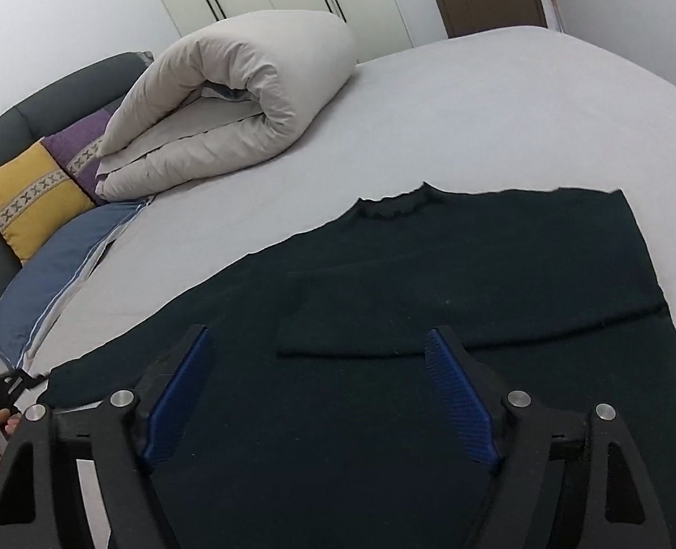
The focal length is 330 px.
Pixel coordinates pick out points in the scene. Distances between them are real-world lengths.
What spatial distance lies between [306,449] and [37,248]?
1.151 meters

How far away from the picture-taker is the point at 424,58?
1007 millimetres

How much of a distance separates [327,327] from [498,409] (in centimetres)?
26.9

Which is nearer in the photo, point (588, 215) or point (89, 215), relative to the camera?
point (588, 215)

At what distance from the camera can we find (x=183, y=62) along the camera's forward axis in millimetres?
647

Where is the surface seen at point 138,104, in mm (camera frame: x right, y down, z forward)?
(-590, -495, 758)

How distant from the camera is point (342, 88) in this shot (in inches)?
41.12

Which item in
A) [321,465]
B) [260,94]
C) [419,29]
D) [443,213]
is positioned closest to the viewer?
[321,465]

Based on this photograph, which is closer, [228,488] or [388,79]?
[228,488]

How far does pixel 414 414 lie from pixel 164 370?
208 millimetres

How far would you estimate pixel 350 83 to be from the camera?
1.063m

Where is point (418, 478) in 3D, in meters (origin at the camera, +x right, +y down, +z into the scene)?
(0.059, 0.148, 0.202)

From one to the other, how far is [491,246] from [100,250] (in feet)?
3.332

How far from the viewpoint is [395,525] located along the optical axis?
0.596 ft

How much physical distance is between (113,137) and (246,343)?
100.2 cm

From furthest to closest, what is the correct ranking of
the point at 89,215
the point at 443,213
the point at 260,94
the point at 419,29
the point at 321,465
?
the point at 419,29
the point at 89,215
the point at 260,94
the point at 443,213
the point at 321,465

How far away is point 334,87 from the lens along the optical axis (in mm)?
923

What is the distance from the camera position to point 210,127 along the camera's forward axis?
79.8 cm

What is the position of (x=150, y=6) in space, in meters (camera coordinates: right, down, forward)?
(-1.387, -1.966, 1.554)

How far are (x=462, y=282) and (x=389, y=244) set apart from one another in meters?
0.109

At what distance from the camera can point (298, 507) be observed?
21.2 cm

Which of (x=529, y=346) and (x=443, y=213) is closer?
(x=529, y=346)

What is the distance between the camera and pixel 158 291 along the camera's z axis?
21.17 inches
